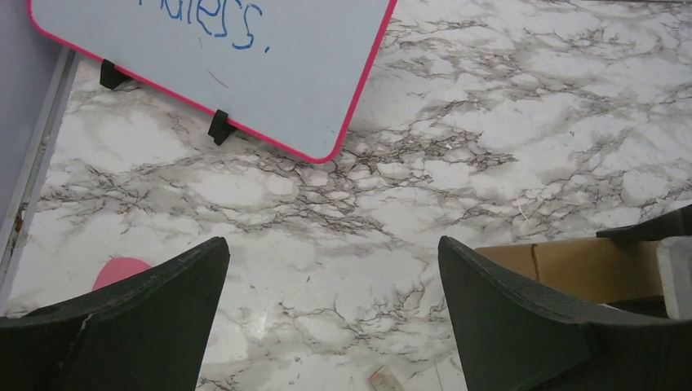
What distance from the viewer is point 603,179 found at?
0.45 metres

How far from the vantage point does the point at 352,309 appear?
34.9cm

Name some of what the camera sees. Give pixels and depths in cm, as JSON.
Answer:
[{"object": "box", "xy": [571, 265], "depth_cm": 29.2}]

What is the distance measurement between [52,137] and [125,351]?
0.44 meters

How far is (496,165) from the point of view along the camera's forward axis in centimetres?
44.2

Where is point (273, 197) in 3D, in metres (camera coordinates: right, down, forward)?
(-0.083, -0.002, 0.391)

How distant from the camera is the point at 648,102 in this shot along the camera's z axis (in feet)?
1.72

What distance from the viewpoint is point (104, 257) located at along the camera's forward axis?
13.50 inches

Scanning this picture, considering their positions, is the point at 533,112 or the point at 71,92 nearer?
the point at 71,92

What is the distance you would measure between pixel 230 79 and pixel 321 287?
240 millimetres

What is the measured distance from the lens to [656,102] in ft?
1.73

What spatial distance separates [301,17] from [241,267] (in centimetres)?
25.2

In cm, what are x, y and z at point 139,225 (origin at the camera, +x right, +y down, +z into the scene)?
(-21.6, 2.6, 36.1)

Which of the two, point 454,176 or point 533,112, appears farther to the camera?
point 533,112

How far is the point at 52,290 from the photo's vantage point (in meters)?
0.33

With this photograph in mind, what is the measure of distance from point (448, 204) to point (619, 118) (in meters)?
0.31

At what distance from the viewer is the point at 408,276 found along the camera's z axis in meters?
0.37

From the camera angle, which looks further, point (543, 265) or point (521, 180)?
point (521, 180)
